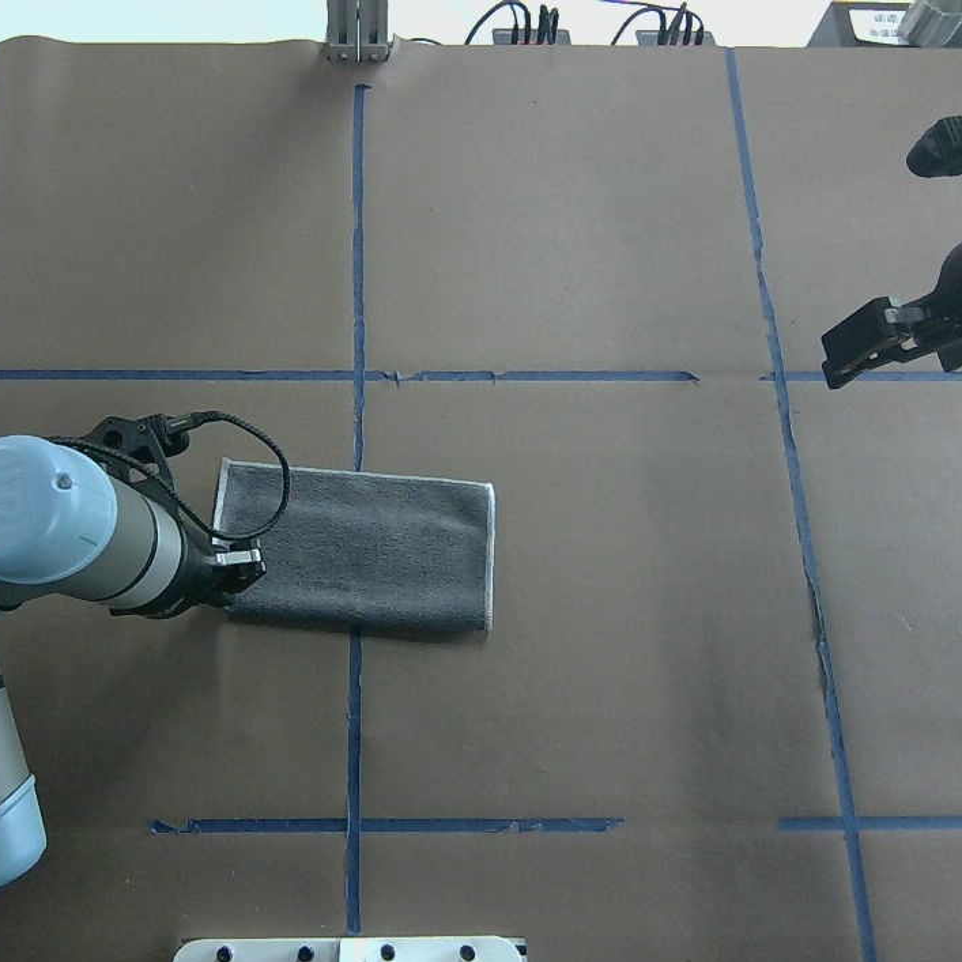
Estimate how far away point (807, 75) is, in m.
1.028
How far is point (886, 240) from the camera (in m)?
0.951
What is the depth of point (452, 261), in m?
0.941
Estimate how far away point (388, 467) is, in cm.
86.3
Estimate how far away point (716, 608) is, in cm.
82.3
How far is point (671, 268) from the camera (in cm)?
94.1
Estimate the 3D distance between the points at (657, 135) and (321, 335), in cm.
42.1
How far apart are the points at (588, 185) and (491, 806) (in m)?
0.618
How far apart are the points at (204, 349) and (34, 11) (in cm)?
60.8
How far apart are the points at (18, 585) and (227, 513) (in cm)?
32.8
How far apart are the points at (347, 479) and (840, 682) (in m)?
0.451
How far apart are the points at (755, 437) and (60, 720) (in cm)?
66.3
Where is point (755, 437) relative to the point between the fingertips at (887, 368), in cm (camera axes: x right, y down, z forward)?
-2.5, 4.1, 18.2
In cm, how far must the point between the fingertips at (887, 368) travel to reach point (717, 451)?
19.4
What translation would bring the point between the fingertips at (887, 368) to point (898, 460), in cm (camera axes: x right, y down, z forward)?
10.1, 6.3, 17.1
